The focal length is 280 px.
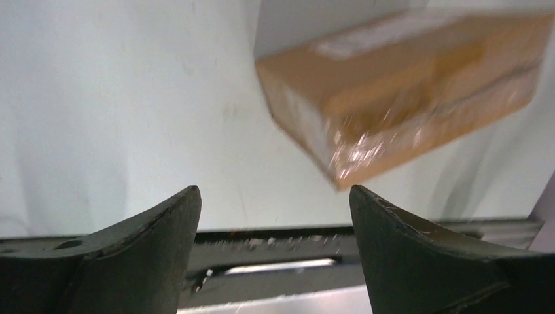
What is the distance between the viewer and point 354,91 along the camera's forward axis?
183mm

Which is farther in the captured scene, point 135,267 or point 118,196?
point 118,196

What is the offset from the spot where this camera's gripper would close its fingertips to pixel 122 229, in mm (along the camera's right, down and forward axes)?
(-48, 5, -60)

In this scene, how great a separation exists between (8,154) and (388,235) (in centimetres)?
35.5

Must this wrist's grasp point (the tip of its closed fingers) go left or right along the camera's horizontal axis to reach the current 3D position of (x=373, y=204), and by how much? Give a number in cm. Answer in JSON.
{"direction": "right", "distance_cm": 4.1}

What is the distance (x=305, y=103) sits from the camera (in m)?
0.207

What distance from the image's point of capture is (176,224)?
0.373 ft

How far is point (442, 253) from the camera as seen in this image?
6.6cm

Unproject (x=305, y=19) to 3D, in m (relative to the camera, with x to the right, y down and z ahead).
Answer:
(0.030, -0.156, 0.317)

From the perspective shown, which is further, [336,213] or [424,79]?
[336,213]

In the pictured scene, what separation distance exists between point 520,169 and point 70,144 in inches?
29.71

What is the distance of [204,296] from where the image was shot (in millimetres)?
417

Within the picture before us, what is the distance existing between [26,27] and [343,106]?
281 millimetres

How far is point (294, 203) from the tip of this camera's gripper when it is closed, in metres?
0.267

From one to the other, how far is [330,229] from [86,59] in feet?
1.278

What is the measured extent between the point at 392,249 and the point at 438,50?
16.7 cm

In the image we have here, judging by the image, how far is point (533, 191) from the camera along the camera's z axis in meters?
0.607

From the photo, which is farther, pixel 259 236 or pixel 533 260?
pixel 259 236

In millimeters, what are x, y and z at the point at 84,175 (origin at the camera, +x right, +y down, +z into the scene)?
(-213, 20, 305)

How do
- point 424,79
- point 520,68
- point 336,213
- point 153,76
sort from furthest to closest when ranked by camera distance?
point 336,213 > point 153,76 > point 520,68 > point 424,79

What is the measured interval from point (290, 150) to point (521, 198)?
1.861 feet

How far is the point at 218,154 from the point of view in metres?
0.344

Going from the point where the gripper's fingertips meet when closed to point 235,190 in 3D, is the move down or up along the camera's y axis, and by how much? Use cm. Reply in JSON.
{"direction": "down", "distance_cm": 2.5}

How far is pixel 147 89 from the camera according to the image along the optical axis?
11.50 inches

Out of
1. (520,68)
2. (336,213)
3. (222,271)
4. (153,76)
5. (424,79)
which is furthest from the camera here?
(336,213)

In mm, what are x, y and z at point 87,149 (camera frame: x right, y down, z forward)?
(-204, -9, 296)

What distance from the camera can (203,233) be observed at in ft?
1.251
